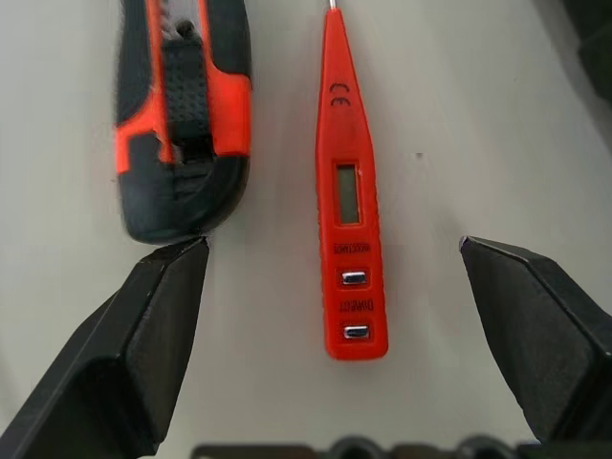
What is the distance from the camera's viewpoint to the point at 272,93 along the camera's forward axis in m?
0.12

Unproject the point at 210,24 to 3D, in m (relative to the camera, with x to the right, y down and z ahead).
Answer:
(-0.027, -0.060, 0.109)

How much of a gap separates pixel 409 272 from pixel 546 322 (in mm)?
49

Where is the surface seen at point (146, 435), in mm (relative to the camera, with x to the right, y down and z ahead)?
(-28, 36, 66)

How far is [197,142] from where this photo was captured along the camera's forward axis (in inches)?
4.13

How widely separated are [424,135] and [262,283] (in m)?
0.07

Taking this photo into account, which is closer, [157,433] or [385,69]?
[157,433]

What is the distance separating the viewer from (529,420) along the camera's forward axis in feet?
0.24

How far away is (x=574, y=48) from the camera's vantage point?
0.392 feet

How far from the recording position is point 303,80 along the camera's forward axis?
120mm

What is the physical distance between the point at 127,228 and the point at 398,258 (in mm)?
79

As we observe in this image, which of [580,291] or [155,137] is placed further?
[155,137]

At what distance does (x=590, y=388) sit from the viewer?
0.06 metres

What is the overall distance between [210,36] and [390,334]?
10.2cm

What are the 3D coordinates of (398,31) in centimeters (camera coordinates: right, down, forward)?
(3.0, -6.6, 12.3)

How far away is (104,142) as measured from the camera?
11.5 centimetres

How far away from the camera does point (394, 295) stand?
115mm

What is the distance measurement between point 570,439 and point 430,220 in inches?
2.63

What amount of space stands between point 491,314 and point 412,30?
0.09 metres

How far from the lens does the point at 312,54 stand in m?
0.12

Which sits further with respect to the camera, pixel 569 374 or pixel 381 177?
pixel 381 177
